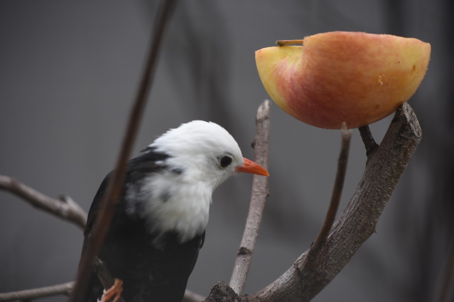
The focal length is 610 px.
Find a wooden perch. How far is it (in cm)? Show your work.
Position in the image: (353, 214)
Endpoints: (292, 300), (418, 123)
Apparent size = √((418 − 292)² + (300 − 123)²) = 217 px
Physical size ≈ 9.8 cm
Depth = focal length × physical size ÷ apparent size = 610 × 9.8 ÷ 217 = 27.5 cm
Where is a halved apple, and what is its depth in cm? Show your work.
Position in the image: (343, 76)
Endpoints: (264, 83), (426, 69)
Apparent size = √((426 − 264)² + (83 − 69)²) = 163 px
Physical size ≈ 6.9 cm
Depth = focal length × physical size ÷ apparent size = 610 × 6.9 ÷ 163 = 25.8 cm
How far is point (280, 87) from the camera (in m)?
0.279
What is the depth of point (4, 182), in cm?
37.1
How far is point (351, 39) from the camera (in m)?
0.249
